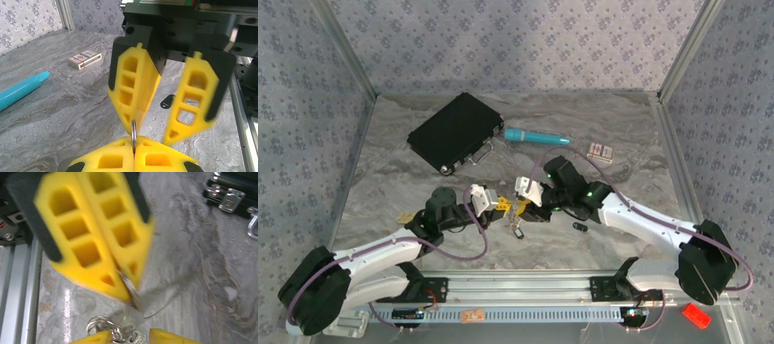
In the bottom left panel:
Along its own axes, the gripper should go toward the keys at (x=136, y=340) by 0.9cm right and 10.4cm down.
The fingertips would draw even with the keys at (x=136, y=340) after a forward move of 9.6cm.
